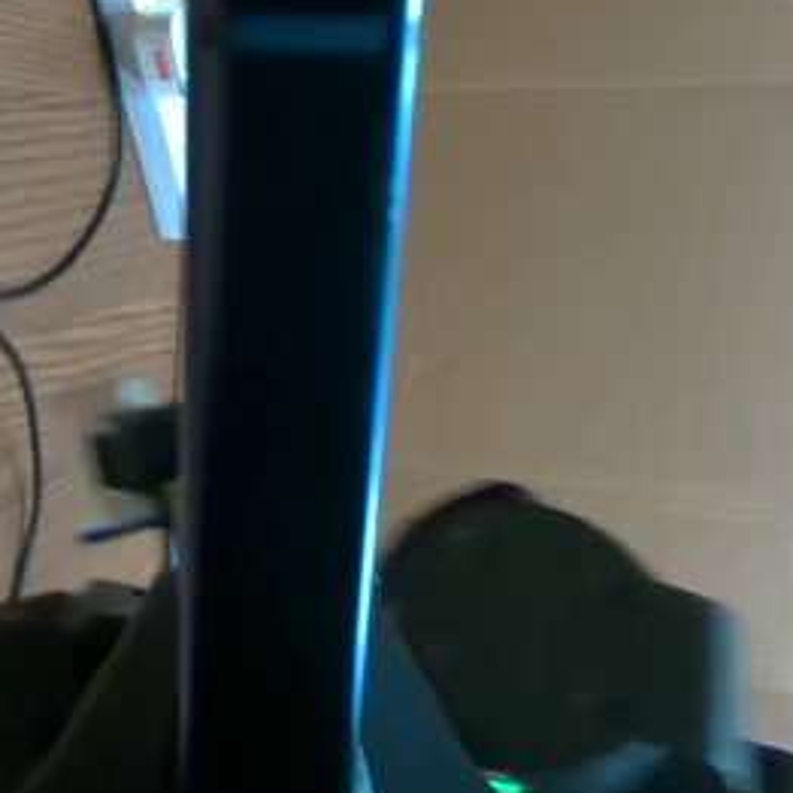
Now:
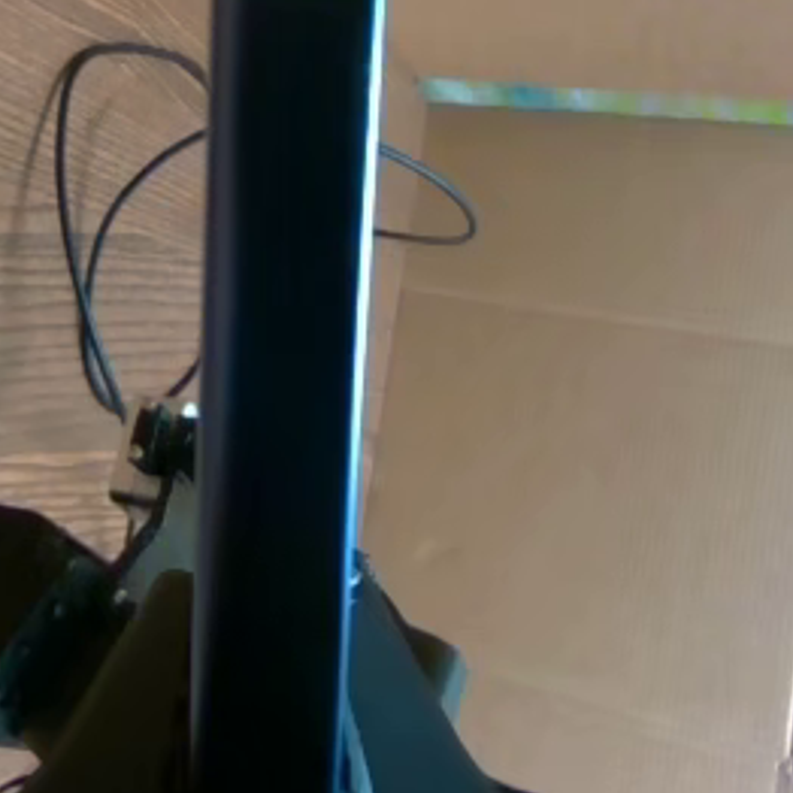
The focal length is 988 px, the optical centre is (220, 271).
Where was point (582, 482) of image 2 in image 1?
[570, 269]
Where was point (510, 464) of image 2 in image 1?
[491, 262]
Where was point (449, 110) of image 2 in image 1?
out of view
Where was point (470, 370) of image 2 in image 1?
[436, 170]
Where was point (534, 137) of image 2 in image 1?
out of view
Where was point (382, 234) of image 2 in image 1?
hidden
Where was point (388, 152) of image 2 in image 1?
out of view
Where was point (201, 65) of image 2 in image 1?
out of view
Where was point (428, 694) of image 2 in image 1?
on the gripper
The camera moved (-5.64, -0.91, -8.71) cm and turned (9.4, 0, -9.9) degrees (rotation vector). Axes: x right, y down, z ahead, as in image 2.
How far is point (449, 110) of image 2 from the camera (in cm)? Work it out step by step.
In image 1: out of view, so can't triangulate
Depth: about 111.3 cm
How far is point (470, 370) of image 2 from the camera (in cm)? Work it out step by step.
In image 1: (436, 170)
Lens distortion: small
Without the rotation = (436, 170) rotated by (-9.4, 0, 9.9) degrees = (436, 370)
Parallax in x = 436 - 470 = -34 px
Pixels from centre = 436 - 220 = 216 px
Depth = (focal length * move right - pixels from centre * move ahead) / parallax = (988 * (-5.64) - 216 * (-8.71)) / (-34) = (-5572.32 - (-1881.36)) / (-34) = -3690.96 / (-34) = 108.6 cm
